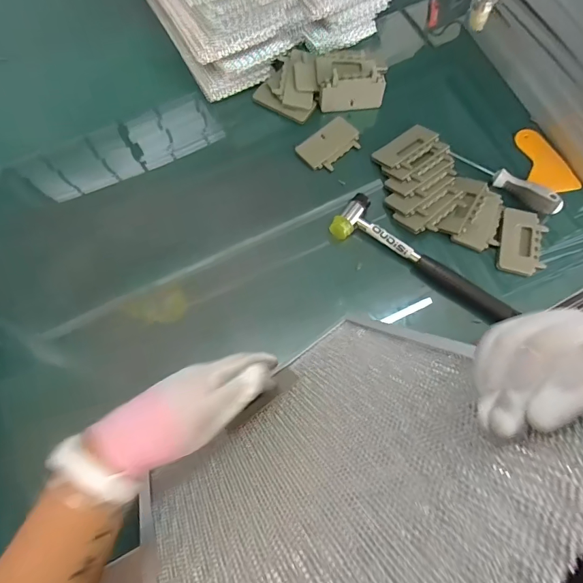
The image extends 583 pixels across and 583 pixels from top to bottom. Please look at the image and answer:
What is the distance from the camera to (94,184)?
118.2cm

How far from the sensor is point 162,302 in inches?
41.79

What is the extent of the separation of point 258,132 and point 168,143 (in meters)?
0.704

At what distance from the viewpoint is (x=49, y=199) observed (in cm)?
112.6

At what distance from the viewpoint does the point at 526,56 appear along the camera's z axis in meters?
0.577

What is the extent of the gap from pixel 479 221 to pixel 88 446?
1.547ft

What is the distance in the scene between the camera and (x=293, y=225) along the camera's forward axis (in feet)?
3.667

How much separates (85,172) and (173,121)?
0.294m

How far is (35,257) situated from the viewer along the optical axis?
3.322ft

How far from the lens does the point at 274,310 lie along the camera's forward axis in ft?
3.894

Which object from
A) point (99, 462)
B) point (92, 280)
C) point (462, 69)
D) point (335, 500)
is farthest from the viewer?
point (92, 280)

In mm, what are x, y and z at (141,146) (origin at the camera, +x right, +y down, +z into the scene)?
(-434, -419, 1226)

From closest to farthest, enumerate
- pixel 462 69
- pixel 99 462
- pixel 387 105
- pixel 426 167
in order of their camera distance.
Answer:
1. pixel 99 462
2. pixel 426 167
3. pixel 462 69
4. pixel 387 105

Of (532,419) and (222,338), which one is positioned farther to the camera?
(222,338)

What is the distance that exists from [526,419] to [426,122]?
0.684m

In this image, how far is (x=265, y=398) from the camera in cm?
42.5

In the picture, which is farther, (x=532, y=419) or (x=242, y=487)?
(x=242, y=487)

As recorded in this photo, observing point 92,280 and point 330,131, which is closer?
point 330,131

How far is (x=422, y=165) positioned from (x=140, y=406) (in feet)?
1.435

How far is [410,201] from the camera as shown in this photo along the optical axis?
0.526 metres

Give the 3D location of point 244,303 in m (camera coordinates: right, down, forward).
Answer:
(-0.128, 0.033, 1.168)

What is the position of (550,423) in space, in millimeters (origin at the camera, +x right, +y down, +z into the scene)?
(122, 62, 199)

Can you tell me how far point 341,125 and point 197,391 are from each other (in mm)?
418
